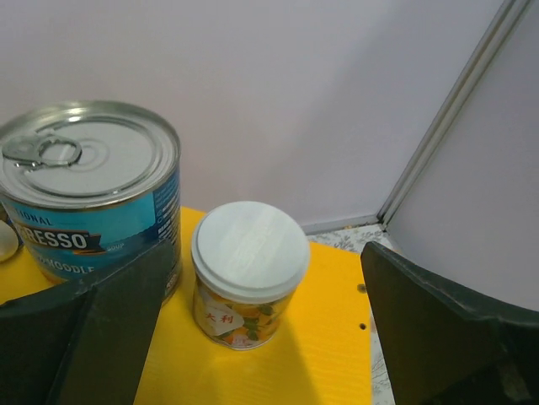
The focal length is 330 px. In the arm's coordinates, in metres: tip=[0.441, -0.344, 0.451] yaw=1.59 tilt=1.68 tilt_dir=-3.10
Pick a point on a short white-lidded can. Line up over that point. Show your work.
Short white-lidded can: pixel (249, 249)
Going straight down, the gripper lands at: (253, 278)
Gap right in the picture: about -0.004 m
Gap up in the picture: about 0.017 m
Picture right, in the arm's axes = (cos(yaw), sin(yaw)) = (cos(1.59), sin(1.59)) = (-0.019, 1.000)
Picture up, in the arm's axes = (-sin(yaw), cos(yaw)) = (-1.000, -0.019)
Move = gap right * picture right + gap up * picture up = -0.004 * (-0.019, 1.000) + 0.017 * (-1.000, -0.019) = (-0.017, -0.004) m
Target = tip + move = (0.441, -0.344) + (-0.017, -0.004) = (0.424, -0.348) m
Distance to move = sqrt((-0.017)^2 + (-0.004)^2) = 0.017 m
Lined up already (within 0.02 m)? 0.017 < 0.02, so yes
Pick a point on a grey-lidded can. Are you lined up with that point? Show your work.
Grey-lidded can: pixel (90, 170)
Going straight down, the gripper lands at: (253, 278)
Gap right in the picture: about -0.085 m
Gap up in the picture: about 0.027 m
Picture right, in the arm's axes = (cos(yaw), sin(yaw)) = (cos(1.59), sin(1.59)) = (-0.019, 1.000)
Picture up, in the arm's axes = (-sin(yaw), cos(yaw)) = (-1.000, -0.019)
Move = gap right * picture right + gap up * picture up = -0.085 * (-0.019, 1.000) + 0.027 * (-1.000, -0.019) = (-0.025, -0.086) m
Target = tip + move = (0.441, -0.344) + (-0.025, -0.086) = (0.416, -0.430) m
Distance to move = sqrt((-0.025)^2 + (-0.086)^2) = 0.090 m
Lined up (within 0.02 m)? 0.090 >= 0.02, so no
